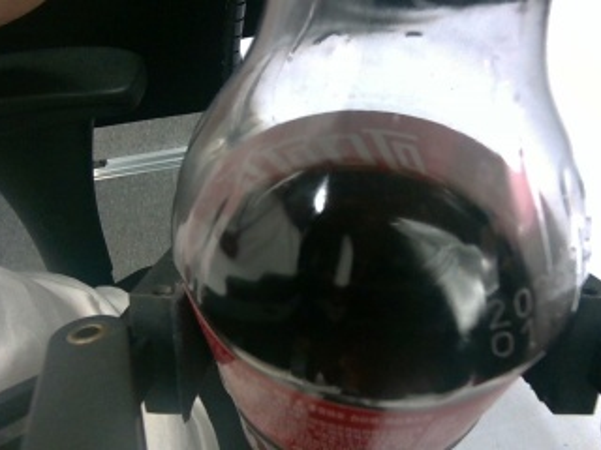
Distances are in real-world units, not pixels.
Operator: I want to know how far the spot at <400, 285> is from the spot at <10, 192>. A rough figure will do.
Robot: Somewhere around 39 cm.
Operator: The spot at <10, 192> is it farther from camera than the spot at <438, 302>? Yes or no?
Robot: Yes
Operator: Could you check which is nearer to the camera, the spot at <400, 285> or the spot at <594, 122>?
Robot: the spot at <400, 285>
